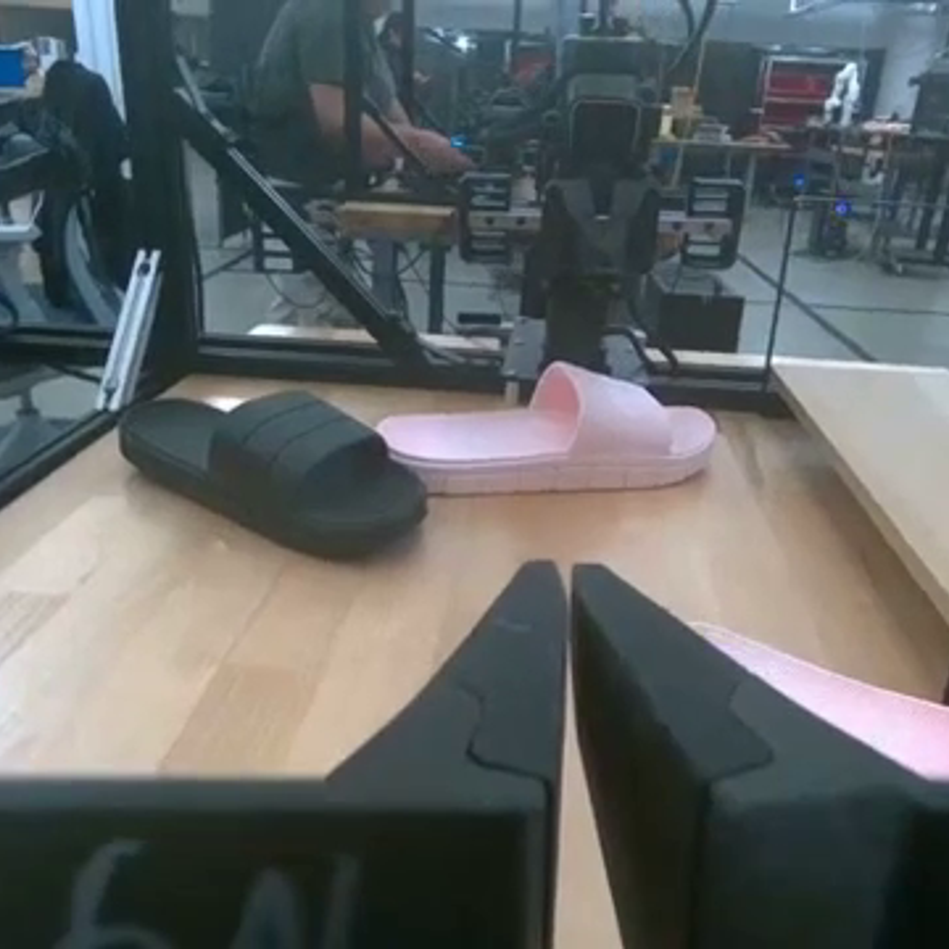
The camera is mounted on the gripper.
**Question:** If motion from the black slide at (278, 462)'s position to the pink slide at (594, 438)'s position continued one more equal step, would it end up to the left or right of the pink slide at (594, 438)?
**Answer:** Right

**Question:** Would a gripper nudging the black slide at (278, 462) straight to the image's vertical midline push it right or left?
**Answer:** Right

